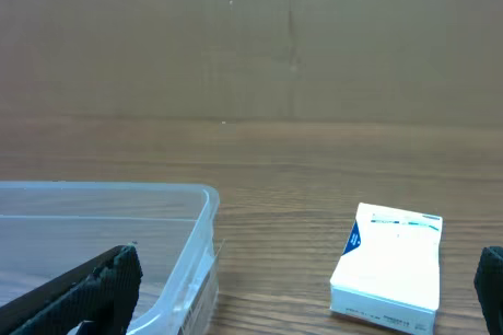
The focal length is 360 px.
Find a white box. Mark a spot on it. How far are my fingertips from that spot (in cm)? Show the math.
Where the fingertips would meet: at (302, 267), depth: about 9.5 cm
White box: at (385, 280), depth: about 27.3 cm
Ahead = object depth - fingertip depth = 27.3 - 9.5 = 17.8 cm
Right of the fingertips: about 6.4 cm
Down from the fingertips: about 7.7 cm
Distance = sqrt(ahead^2 + right^2 + down^2) = sqrt(17.8^2 + 6.4^2 + 7.7^2) = 20.4 cm
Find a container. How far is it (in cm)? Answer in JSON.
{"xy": [35, 226], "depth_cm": 32.5}
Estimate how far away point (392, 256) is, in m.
0.295
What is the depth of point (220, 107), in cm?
67.0
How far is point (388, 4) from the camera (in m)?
0.561
